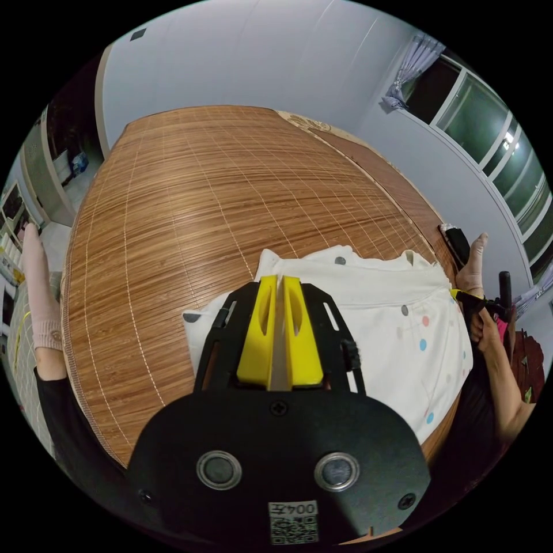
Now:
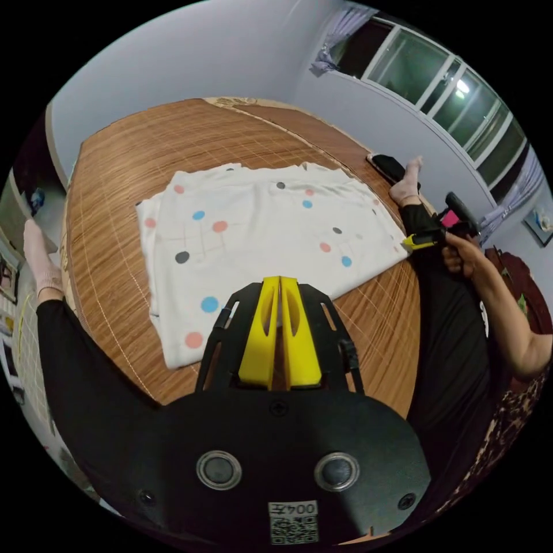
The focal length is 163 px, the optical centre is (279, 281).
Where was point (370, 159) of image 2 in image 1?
[443, 230]
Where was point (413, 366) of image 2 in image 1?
out of view
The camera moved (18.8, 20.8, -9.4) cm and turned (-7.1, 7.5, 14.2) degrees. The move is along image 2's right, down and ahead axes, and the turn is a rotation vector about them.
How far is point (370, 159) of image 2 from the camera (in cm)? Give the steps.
Same point in image 1: (443, 230)
Lens distortion: too large to triangulate
Depth ≈ 81.7 cm
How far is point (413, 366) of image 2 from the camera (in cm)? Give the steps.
Same point in image 1: out of view, so can't triangulate
Depth ≈ 34.2 cm
